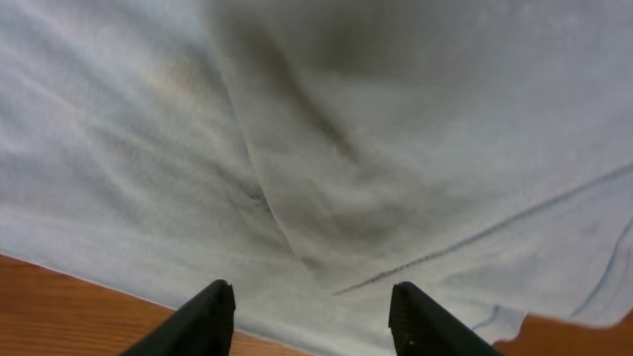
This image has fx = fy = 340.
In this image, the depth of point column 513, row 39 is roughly 4.6in.
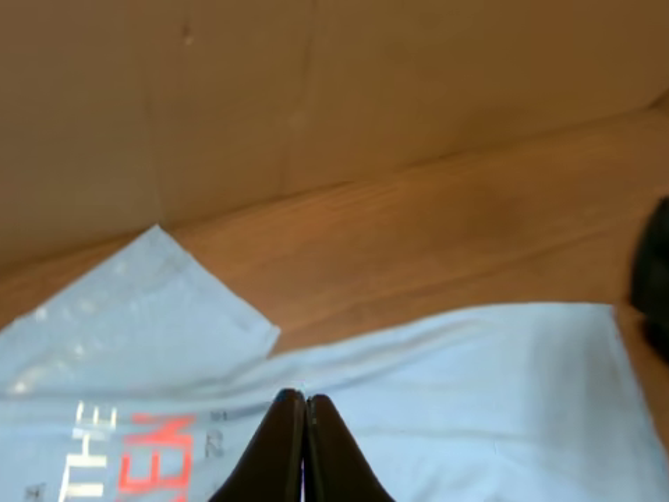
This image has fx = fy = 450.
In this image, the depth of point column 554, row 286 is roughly 21.5in.
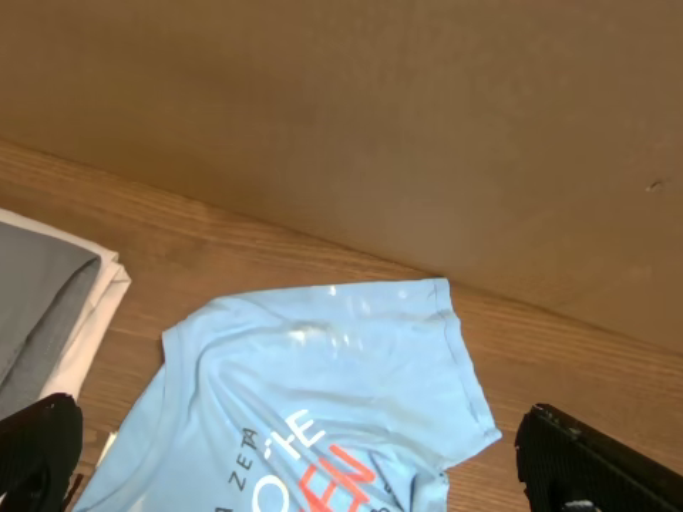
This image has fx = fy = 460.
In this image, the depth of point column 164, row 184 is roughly 19.2in.
